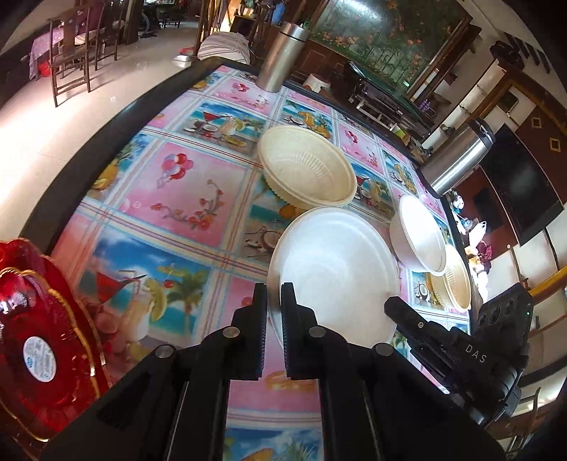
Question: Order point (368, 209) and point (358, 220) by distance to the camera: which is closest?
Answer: point (358, 220)

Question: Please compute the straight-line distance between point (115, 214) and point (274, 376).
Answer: 23.1 centimetres

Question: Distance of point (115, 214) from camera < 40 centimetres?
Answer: yep

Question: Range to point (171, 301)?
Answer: 17.6 centimetres

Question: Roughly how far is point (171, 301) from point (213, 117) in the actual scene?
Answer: 29.7 centimetres

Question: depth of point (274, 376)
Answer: 17.4 centimetres

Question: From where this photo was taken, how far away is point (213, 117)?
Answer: 32.5 centimetres

